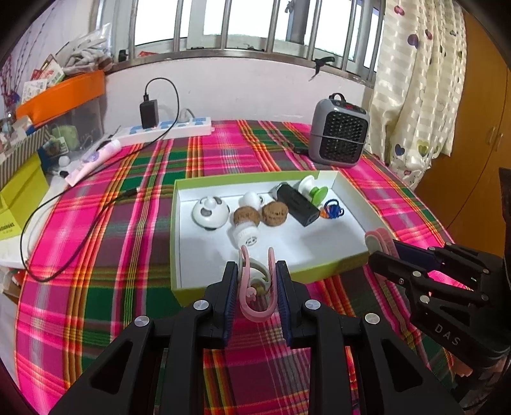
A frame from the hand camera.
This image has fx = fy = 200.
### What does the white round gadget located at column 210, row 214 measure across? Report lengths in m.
0.040 meters

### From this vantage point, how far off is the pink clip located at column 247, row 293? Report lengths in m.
0.109 meters

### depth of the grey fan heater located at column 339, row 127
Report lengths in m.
0.307 meters

